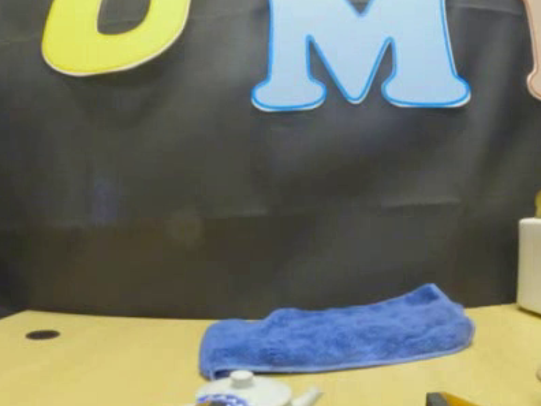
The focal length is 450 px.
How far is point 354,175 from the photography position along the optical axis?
694 mm

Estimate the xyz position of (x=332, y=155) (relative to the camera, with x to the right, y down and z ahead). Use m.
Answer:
(0.098, -0.087, 0.696)

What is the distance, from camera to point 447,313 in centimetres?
55.0

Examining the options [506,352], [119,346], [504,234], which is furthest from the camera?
[504,234]

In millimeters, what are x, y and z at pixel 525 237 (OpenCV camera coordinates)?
(402, 60, 616)

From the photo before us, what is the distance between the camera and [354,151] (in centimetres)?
69.3

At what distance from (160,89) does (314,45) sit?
272 mm

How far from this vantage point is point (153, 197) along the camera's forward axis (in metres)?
0.721

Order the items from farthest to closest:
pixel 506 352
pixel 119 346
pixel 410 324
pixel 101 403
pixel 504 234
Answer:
pixel 504 234, pixel 119 346, pixel 410 324, pixel 506 352, pixel 101 403

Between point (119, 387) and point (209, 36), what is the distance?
2.041 feet

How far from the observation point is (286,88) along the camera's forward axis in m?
0.698

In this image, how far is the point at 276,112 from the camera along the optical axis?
0.701m

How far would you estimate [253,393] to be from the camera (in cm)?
26.0

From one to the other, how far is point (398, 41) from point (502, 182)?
12.92 inches

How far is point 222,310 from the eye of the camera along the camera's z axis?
0.729 metres

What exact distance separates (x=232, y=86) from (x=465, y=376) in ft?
1.930

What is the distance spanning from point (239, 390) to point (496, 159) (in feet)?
2.045

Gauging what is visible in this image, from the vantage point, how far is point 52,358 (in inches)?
20.47

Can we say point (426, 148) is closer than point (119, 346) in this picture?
No

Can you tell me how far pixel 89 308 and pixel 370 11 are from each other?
0.788 m

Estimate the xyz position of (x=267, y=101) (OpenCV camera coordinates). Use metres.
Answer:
(-0.008, -0.186, 0.701)

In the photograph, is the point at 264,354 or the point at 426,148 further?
the point at 426,148

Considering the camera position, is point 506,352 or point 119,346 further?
point 119,346
